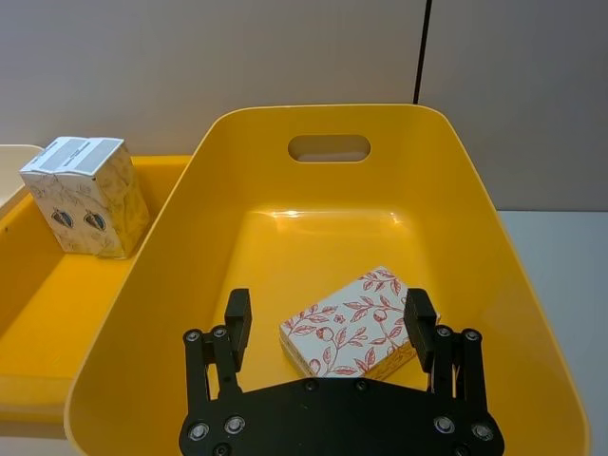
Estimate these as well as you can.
**Question:** From this vantage point, how far off is the floral box seen at (351, 326)?
**Answer:** 258 mm.

**Question:** Find the depth of pixel (47, 259).
**Answer:** 352 mm.

**Question:** Pixel (417, 57) vs pixel (275, 382): how much deeper into the scene is the first?
**Answer:** 42 mm.

**Question:** Depth to pixel (379, 88), please.
**Answer:** 331 mm.

**Question:** Give the depth of pixel (522, 89) relative to the camera.
**Answer:** 318 mm.

